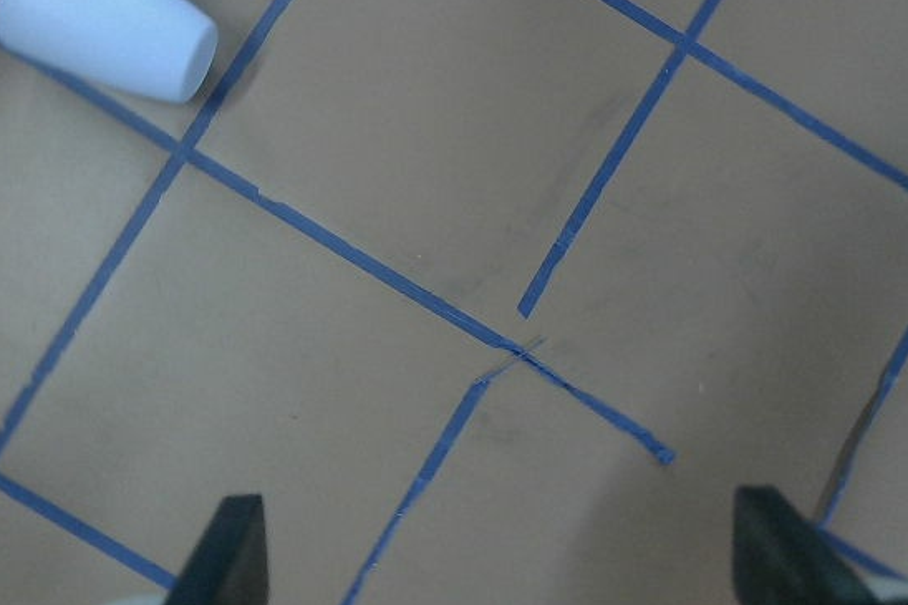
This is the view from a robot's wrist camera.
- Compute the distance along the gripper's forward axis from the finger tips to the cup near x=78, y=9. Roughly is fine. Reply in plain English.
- The fingertips would draw even with the cup near x=78, y=9 after a forward move of 29 cm.
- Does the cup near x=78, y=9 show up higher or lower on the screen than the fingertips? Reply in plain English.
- The cup near x=78, y=9 is higher in the 2D image.
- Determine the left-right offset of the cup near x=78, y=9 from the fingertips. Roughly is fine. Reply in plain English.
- Lining my fingers up with the cup near x=78, y=9 takes a sideways move of 22 cm left.
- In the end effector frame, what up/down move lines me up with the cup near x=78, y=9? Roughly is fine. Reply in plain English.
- Looking through the wrist camera, the vertical separation between the gripper's forward line and the cup near x=78, y=9 is 15 cm up.
